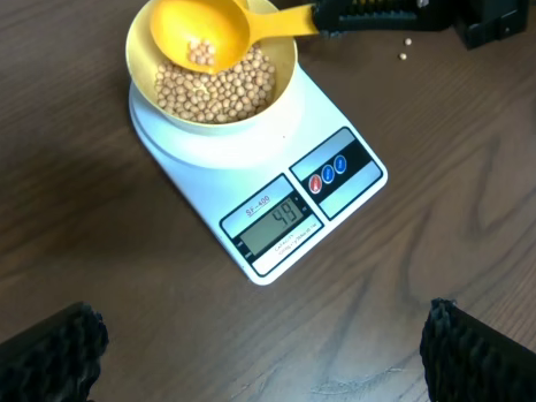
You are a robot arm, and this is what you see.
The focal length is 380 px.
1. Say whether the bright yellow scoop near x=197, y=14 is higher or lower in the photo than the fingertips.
higher
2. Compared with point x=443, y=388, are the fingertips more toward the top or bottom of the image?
top
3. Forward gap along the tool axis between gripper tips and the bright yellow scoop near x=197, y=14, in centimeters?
approx. 20.7 cm
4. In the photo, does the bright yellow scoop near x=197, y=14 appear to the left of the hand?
yes
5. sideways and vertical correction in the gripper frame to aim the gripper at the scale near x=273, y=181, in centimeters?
0.4 cm to the right, 5.0 cm down
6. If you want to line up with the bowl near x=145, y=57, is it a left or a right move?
left
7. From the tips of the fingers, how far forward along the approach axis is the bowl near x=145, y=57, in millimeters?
approx. 215 mm
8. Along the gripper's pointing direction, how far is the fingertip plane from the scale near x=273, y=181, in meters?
approx. 0.205 m
